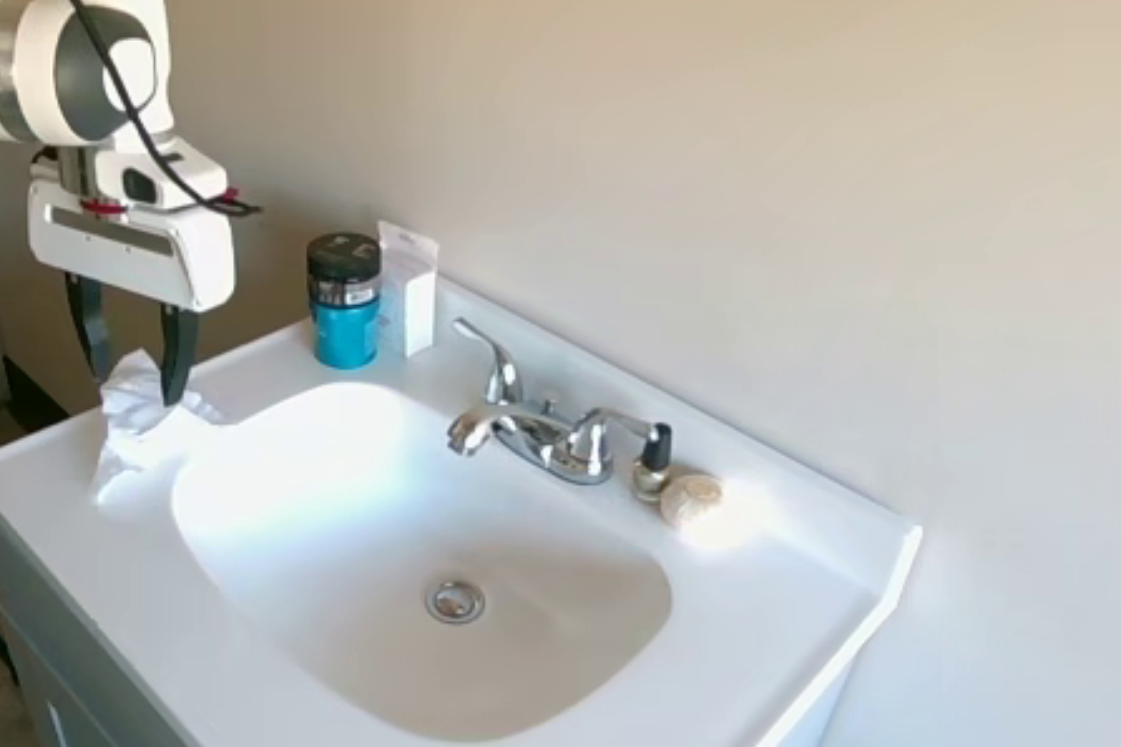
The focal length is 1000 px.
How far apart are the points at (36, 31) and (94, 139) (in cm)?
7.3
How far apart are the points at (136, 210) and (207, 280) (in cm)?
7.1
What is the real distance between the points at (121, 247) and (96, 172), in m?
0.07
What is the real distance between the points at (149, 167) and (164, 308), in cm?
11.3
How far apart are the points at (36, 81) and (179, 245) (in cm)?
15.4
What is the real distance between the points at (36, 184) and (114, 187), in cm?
11.9
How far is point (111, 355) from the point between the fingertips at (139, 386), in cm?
4.3
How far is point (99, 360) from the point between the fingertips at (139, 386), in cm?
4.3
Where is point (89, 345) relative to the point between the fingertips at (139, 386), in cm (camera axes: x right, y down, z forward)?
-4.3, -3.4, 0.3
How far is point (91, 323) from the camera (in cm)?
83.3
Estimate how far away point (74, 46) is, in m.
0.60
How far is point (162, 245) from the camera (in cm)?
74.3
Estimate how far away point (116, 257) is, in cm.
77.3
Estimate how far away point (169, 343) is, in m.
0.78
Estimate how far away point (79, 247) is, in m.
0.80
